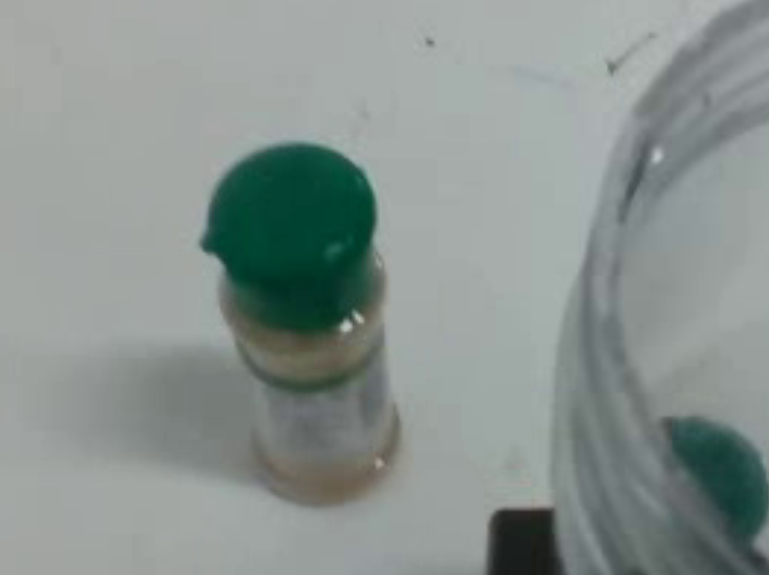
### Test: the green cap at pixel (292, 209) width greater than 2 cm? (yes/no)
Yes

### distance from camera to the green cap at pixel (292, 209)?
377 mm

